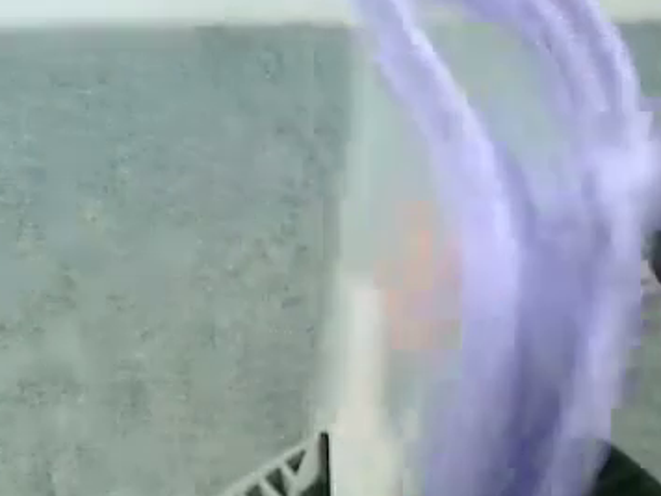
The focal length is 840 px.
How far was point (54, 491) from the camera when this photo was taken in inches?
11.71

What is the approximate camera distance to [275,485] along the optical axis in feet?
0.395

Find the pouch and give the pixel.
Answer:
[459,357]

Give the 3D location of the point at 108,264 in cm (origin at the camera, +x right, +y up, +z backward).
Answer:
(-9.4, -0.8, -36.8)

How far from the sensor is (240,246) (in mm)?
388

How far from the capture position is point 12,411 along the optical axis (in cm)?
31.5

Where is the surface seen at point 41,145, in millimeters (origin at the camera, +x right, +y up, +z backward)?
(-133, 46, -407)

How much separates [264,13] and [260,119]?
0.082 m

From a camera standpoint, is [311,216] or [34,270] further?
[311,216]

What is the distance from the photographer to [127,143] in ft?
1.372

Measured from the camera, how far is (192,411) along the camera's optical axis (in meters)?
0.327

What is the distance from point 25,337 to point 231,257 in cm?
9.2

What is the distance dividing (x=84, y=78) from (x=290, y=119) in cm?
10.4

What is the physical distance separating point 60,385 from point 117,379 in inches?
0.81

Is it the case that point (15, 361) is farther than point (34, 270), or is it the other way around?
point (34, 270)

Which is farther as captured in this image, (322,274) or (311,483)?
(322,274)

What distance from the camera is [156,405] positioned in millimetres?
327

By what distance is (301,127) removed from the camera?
450 mm
